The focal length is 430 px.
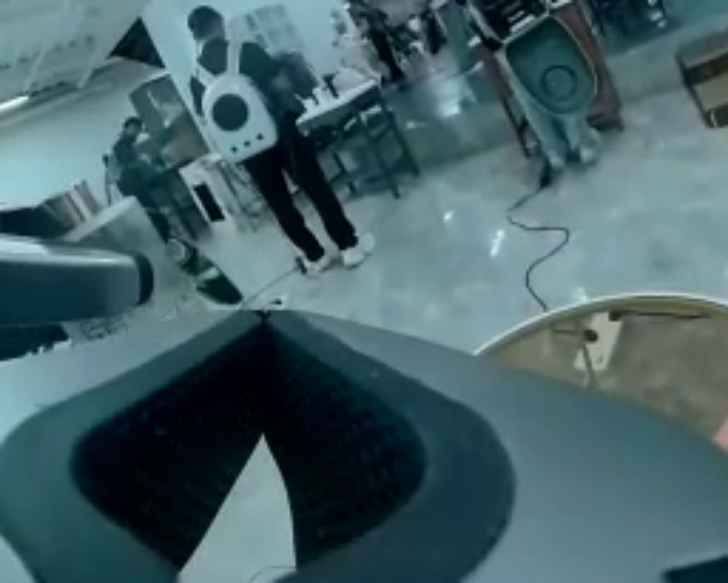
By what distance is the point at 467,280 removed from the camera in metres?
1.889

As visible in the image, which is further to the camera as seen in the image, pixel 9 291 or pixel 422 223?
pixel 422 223

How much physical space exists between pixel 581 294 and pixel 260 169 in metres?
1.717

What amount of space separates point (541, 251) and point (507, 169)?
937 mm

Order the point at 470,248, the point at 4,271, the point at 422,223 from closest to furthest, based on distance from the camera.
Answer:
the point at 4,271, the point at 470,248, the point at 422,223

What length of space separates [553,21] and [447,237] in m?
1.147

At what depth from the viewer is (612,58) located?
2191mm

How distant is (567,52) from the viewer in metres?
1.724

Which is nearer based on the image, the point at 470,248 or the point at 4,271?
the point at 4,271

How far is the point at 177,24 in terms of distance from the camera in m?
3.361

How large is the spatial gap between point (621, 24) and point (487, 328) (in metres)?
2.492

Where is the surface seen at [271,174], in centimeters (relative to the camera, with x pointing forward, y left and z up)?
(237.5, 51.9, 64.2)

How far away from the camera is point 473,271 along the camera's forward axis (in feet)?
6.285

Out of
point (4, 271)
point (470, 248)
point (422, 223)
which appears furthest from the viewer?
point (422, 223)

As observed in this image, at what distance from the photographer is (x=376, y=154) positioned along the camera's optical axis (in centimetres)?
291.0

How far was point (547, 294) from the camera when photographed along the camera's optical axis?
158.3 cm

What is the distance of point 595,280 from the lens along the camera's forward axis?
1.509 m

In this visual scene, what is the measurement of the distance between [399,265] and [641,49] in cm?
183.7

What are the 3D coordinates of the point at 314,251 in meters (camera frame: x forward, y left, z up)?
(2.578, 0.286, 0.223)

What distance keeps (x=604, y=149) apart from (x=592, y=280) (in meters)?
1.003

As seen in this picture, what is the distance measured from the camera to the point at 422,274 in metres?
2.089

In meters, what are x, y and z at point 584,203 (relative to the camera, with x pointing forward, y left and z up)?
(1.878, -0.979, 0.323)
